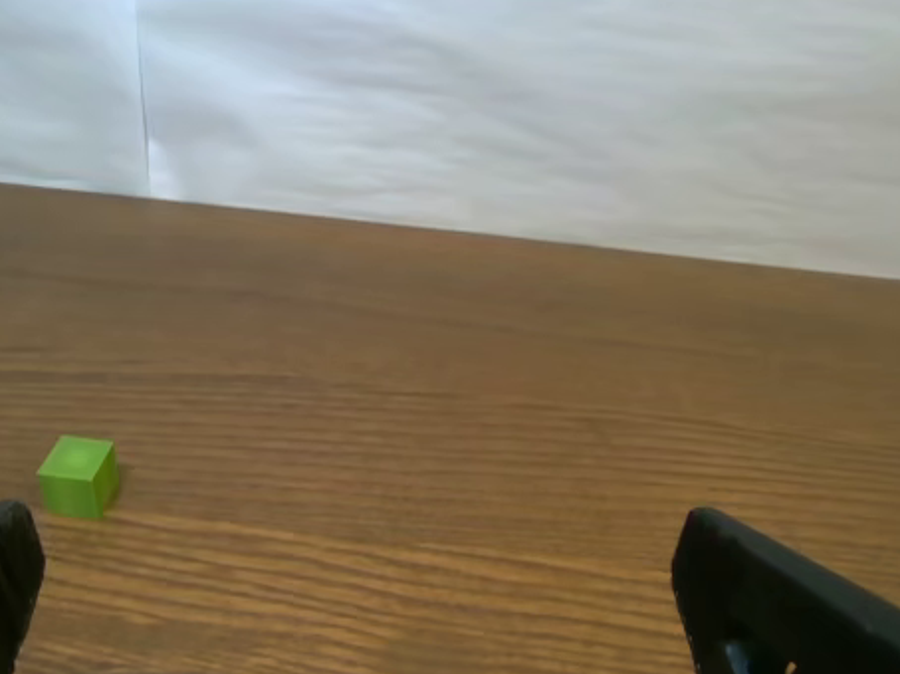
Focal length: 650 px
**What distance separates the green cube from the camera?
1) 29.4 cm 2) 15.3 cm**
1

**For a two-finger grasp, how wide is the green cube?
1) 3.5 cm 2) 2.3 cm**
1

